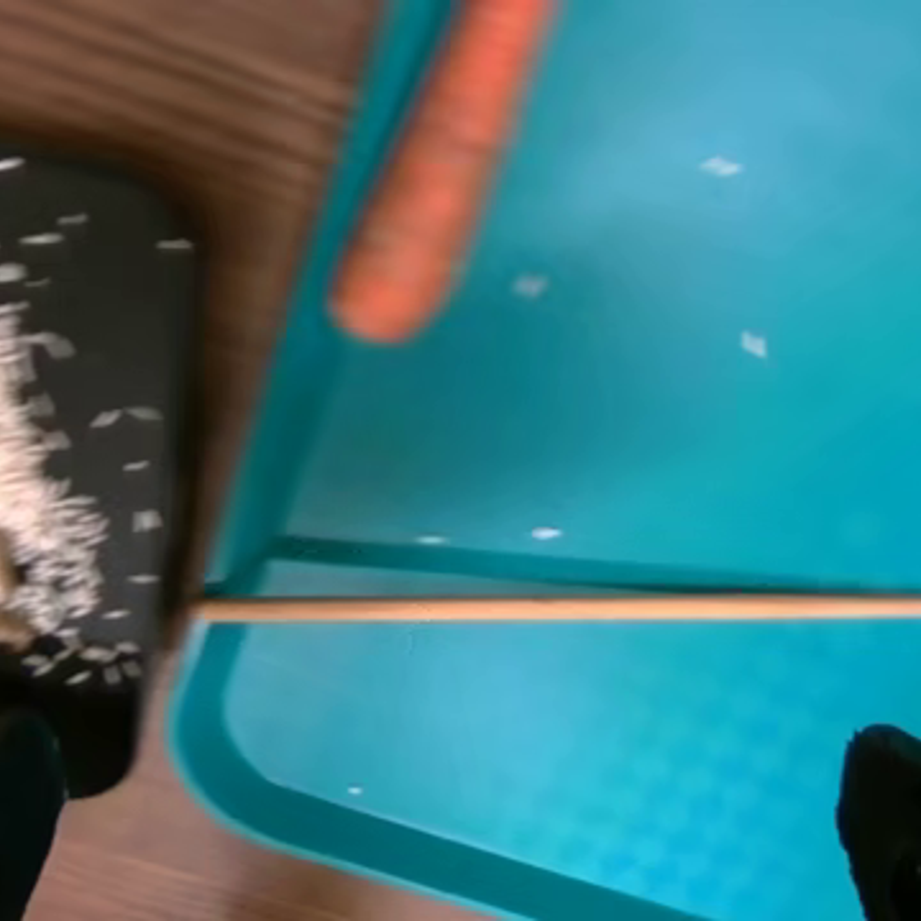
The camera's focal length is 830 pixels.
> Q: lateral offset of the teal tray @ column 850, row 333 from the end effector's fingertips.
11.0 cm to the right.
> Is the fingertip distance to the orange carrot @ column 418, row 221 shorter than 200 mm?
Yep.
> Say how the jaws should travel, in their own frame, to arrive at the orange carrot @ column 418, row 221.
0.8 cm to the left, then 3.7 cm up, then 13.1 cm forward.
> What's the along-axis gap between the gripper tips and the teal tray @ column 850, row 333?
15.0 cm.
